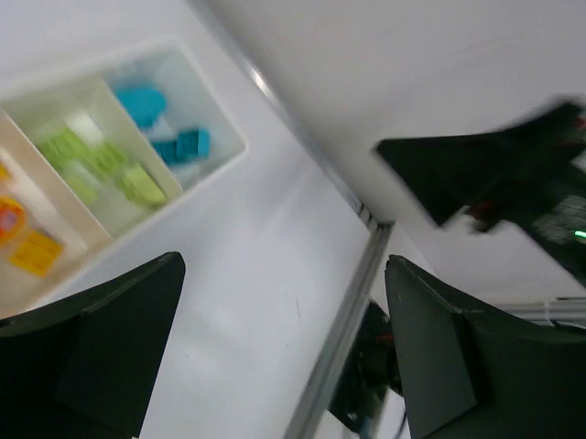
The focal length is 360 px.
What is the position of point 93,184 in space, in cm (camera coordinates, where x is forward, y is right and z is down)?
(36.4, -20.3, -3.9)

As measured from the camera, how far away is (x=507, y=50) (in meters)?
0.44

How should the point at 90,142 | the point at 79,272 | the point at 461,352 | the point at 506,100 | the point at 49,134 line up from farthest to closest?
the point at 506,100 → the point at 90,142 → the point at 49,134 → the point at 79,272 → the point at 461,352

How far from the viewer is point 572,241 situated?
0.23 m

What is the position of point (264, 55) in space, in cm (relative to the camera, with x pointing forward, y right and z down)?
(58.8, -4.7, -27.5)

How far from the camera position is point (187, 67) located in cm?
37.5

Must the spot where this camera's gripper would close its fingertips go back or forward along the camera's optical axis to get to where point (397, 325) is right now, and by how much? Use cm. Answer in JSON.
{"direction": "back", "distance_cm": 2.3}

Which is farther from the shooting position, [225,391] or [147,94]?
[225,391]

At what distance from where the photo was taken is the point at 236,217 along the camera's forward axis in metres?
0.48

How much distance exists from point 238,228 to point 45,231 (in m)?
0.22

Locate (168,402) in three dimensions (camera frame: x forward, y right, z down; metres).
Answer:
(0.373, -0.131, 0.189)

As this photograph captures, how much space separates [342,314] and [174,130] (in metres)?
0.37

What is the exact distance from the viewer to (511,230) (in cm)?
62.7

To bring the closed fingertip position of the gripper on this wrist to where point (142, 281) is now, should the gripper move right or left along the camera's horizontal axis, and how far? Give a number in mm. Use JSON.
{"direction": "left", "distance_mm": 41}

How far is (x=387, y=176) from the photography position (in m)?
0.66

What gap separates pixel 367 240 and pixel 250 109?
314mm

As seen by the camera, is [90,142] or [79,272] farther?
[90,142]

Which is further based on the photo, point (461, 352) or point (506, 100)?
point (506, 100)

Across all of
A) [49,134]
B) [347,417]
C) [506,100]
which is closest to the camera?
[49,134]

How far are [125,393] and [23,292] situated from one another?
0.28m

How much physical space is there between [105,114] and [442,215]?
32.4 cm

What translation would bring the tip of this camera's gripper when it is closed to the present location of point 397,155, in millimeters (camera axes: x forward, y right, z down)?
(105, 80, -64)

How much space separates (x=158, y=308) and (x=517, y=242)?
68.5 cm

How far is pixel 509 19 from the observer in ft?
1.37

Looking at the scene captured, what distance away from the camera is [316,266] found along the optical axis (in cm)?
56.1

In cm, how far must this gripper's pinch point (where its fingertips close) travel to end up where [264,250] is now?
35.3

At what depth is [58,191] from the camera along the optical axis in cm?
30.9
